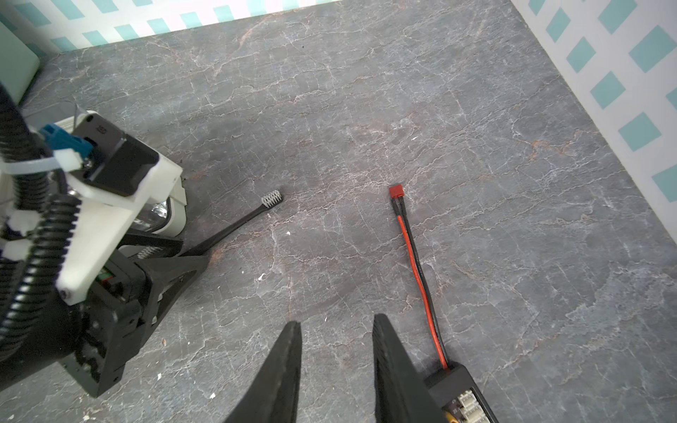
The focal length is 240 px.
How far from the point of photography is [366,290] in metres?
0.221

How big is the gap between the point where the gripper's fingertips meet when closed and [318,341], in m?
0.130

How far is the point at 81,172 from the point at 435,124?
0.313 meters

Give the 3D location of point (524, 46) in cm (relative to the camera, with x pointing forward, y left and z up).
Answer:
(32.3, -26.3, 20.1)

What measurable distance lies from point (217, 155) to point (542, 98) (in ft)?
1.329

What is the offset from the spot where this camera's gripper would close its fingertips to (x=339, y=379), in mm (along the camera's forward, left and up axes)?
(102, -5, -85)

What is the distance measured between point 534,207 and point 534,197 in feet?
0.034

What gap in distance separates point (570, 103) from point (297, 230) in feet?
1.153

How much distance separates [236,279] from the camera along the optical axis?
0.773ft

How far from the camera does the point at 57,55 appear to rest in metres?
0.410

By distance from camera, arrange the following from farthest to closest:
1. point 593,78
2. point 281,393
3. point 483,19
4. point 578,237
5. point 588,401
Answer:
point 483,19
point 593,78
point 578,237
point 588,401
point 281,393

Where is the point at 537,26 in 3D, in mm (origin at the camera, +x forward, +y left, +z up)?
(362, -314, 254)

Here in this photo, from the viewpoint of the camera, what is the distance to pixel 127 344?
15.1cm

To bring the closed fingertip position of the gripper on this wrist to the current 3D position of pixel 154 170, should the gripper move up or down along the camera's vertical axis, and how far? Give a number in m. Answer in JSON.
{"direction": "up", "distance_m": 0.071}

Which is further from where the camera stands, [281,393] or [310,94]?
[310,94]

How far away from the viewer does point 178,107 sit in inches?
13.20

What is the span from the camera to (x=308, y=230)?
0.818 feet

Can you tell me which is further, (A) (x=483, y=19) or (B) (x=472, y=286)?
(A) (x=483, y=19)

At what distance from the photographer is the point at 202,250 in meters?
0.249

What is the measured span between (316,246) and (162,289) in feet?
0.427

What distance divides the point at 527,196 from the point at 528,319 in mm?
112

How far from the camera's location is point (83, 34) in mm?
428

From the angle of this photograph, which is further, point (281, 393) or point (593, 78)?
point (593, 78)

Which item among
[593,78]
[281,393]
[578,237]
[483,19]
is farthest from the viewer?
[483,19]

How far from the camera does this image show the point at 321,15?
1.276 feet

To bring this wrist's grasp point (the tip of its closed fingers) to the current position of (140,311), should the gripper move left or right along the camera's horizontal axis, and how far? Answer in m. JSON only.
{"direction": "left", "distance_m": 0.126}

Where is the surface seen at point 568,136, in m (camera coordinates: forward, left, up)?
(0.265, -0.265, 0.071)
